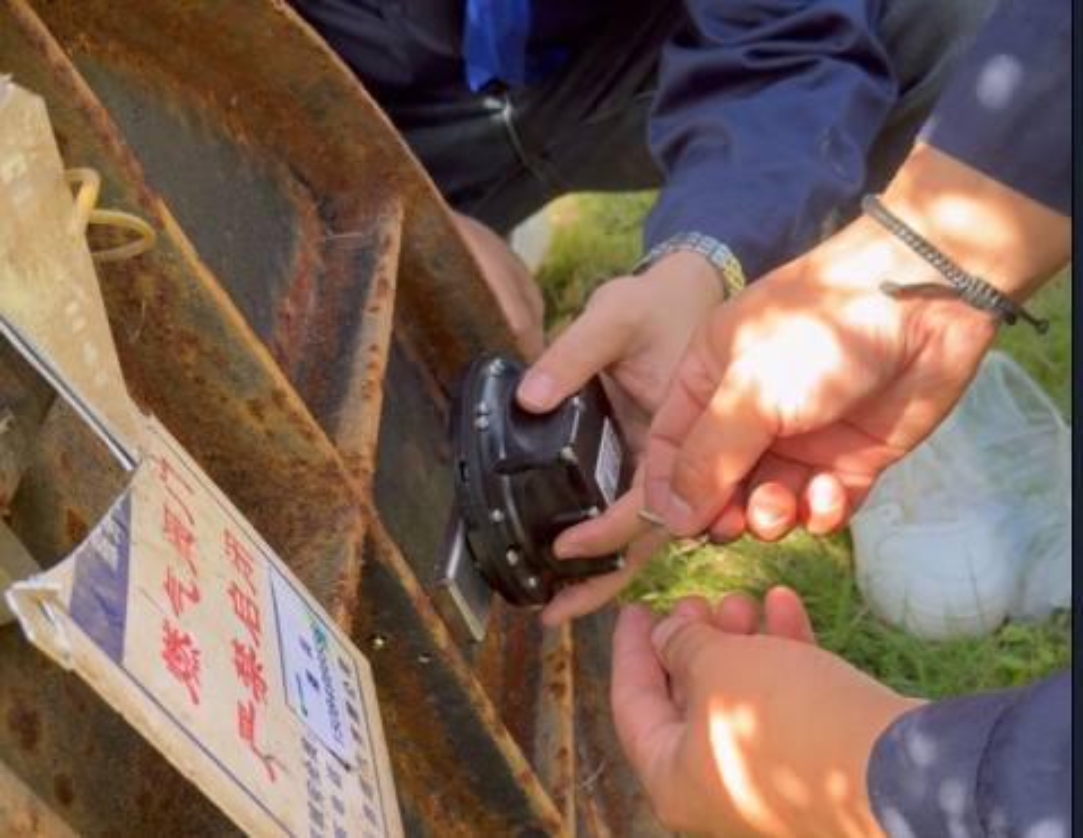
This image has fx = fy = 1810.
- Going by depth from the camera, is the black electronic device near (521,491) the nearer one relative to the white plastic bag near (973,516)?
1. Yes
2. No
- 1
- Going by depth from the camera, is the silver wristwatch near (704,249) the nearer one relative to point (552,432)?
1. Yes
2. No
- 2
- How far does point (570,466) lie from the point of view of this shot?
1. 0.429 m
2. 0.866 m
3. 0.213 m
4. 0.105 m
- 2
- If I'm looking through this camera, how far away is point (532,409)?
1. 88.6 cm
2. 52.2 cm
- 1
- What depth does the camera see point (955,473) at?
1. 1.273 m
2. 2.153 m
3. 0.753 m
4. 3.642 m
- 1
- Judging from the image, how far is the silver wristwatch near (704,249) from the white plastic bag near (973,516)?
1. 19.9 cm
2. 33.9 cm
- 2
